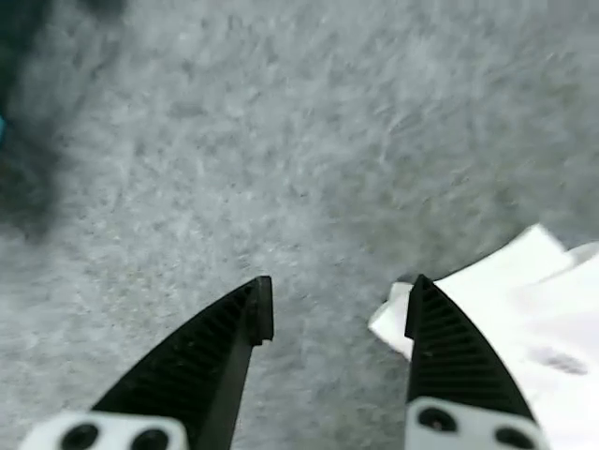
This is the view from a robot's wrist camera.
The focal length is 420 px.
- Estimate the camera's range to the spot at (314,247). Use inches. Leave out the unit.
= 6
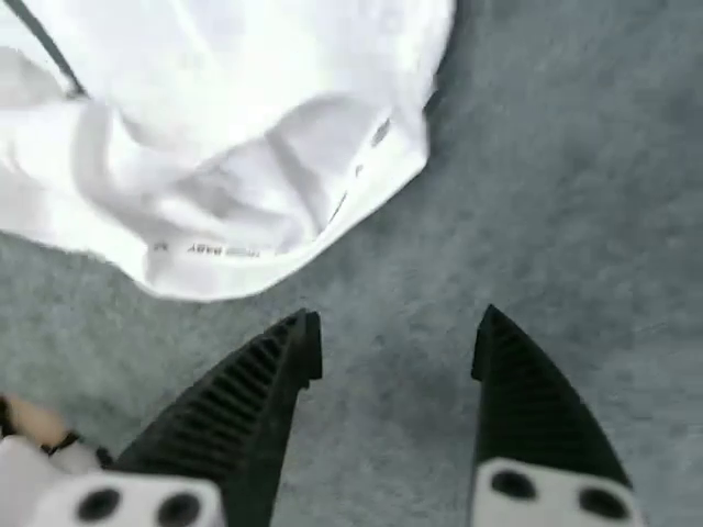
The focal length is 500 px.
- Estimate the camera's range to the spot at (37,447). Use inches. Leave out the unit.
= 10
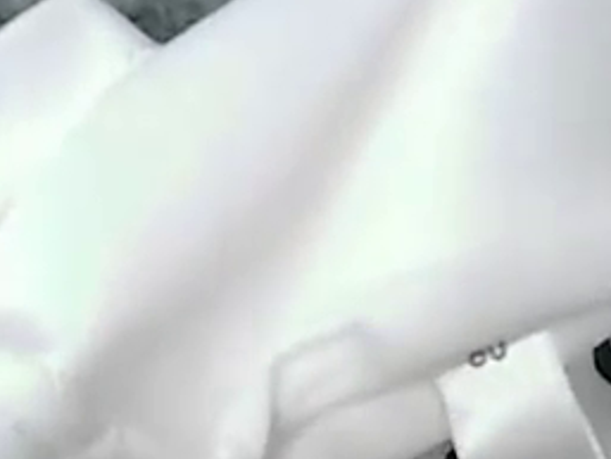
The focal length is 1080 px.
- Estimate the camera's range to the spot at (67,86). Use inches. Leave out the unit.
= 5
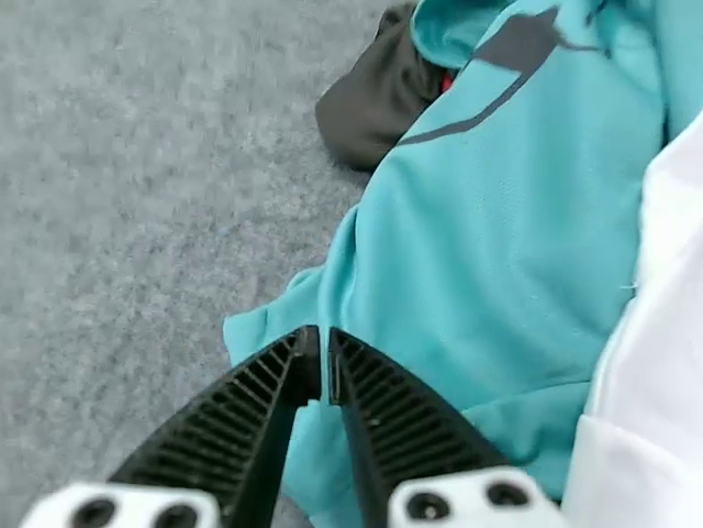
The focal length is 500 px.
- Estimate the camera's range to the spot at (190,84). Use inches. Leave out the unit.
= 10
